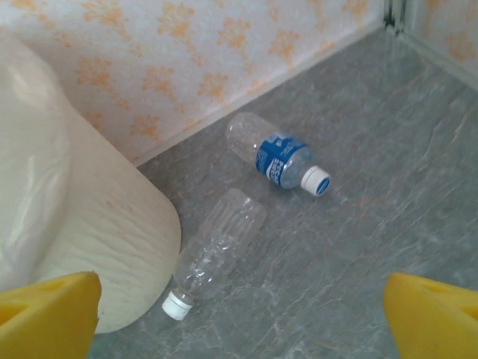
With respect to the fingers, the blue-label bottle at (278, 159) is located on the right.
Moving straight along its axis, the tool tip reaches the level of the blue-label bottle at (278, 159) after 26.0 centimetres.
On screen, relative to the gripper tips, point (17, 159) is higher.
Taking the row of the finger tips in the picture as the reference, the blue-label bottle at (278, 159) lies above it.
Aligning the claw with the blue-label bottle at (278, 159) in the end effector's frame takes 4.3 centimetres right and 6.4 centimetres down.
